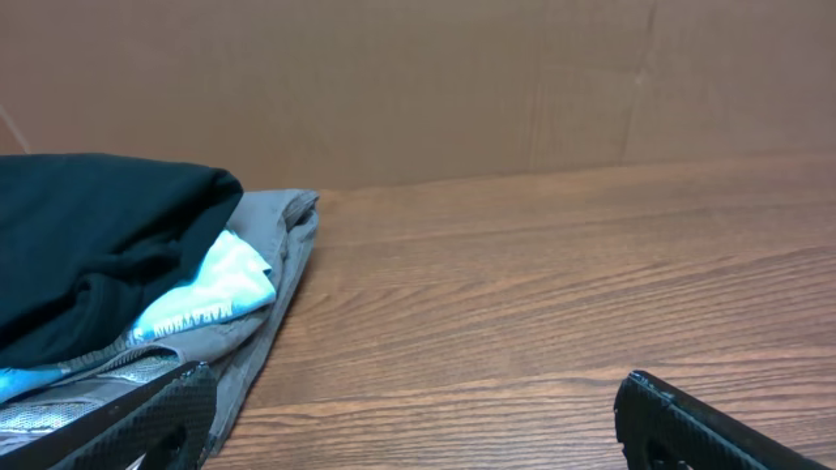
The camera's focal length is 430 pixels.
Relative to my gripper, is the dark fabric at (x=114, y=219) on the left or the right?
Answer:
Left.
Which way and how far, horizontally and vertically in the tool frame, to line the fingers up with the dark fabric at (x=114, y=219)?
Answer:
0.206 meters to the left; 0.042 meters down.
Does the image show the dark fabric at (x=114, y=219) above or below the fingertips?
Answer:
Above.
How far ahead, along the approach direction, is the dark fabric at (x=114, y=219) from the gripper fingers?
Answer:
0.188 meters.
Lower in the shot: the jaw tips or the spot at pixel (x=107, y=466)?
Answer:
The spot at pixel (x=107, y=466).
